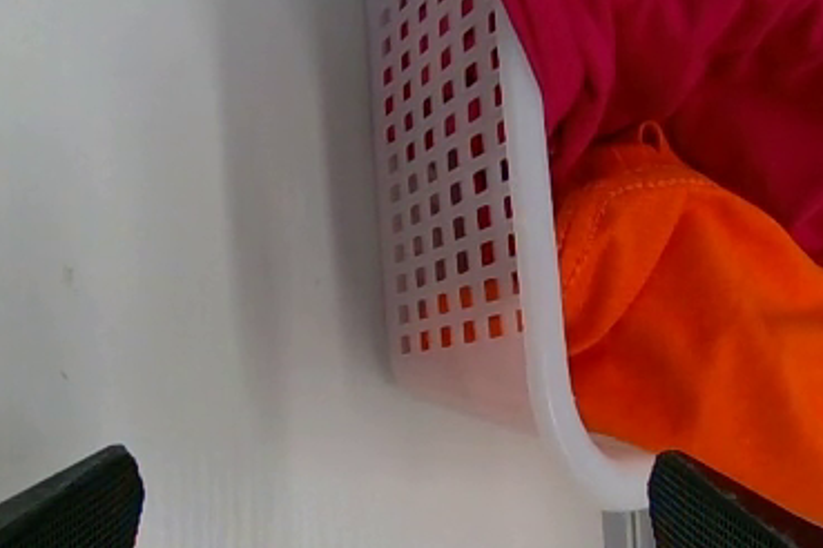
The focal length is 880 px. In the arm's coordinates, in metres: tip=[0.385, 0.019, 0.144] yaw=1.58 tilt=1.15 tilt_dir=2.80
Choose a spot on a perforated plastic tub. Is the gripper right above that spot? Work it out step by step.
Perforated plastic tub: at (462, 165)
Going straight down, the gripper lands at: (112, 479)
Gap right in the image ≈ 0.073 m
Gap up in the image ≈ 0.091 m
Image right, in the arm's axes = (cos(yaw), sin(yaw)) = (cos(1.58), sin(1.58)) = (-0.009, 1.000)
Image up, in the arm's axes = (-sin(yaw), cos(yaw)) = (-1.000, -0.009)
Move = gap right × image right + gap up × image up = 0.073 × (-0.009, 1.000) + 0.091 × (-1.000, -0.009) = (-0.092, 0.072) m
Goal = tip + move = (0.385, 0.019) + (-0.092, 0.072) = (0.293, 0.091) m
Length of the move = √((-0.092)² + 0.072²) = 0.117 m
Lined up (within 0.02 m)? 0.117 ≥ 0.02, so no
